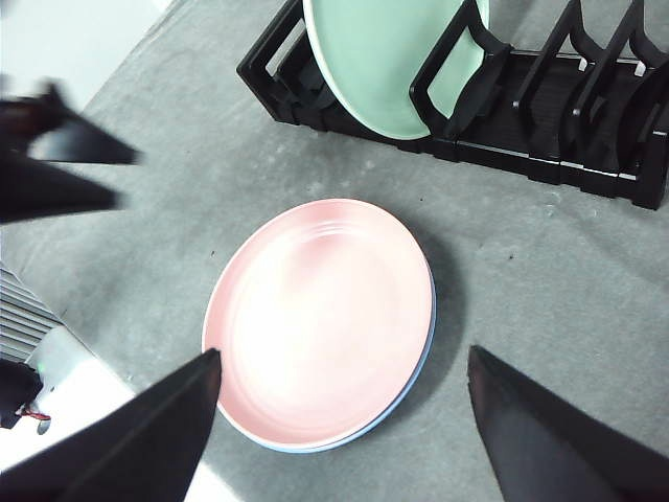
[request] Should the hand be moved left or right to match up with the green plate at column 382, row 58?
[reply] right
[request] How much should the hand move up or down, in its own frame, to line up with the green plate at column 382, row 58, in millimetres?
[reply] 78 up
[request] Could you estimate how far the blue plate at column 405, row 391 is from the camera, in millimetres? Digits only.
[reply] 315
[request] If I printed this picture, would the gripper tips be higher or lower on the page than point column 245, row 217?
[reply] lower
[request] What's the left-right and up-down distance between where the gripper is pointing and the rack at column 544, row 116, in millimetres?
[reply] 160 to the right and 34 up
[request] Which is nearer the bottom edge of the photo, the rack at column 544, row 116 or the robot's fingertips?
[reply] the robot's fingertips
